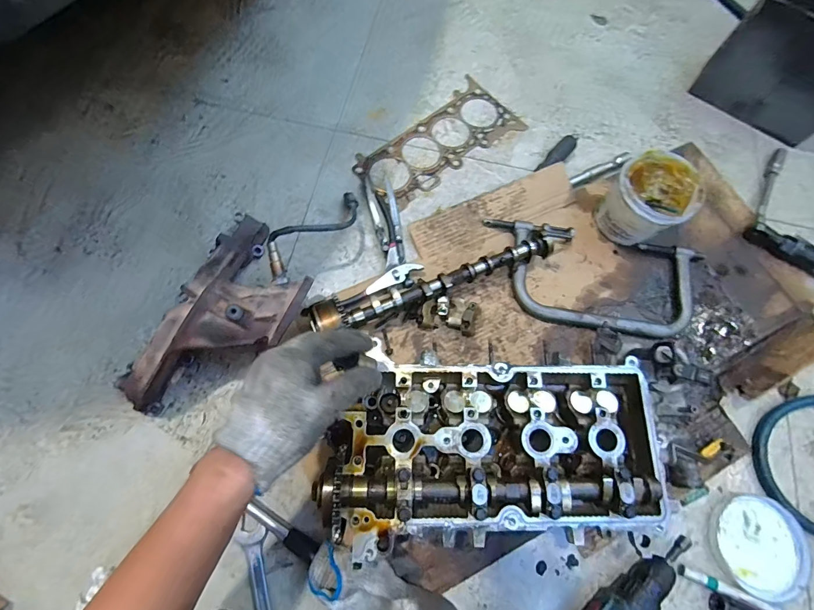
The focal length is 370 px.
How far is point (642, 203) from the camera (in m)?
0.559
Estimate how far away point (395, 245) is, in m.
0.607
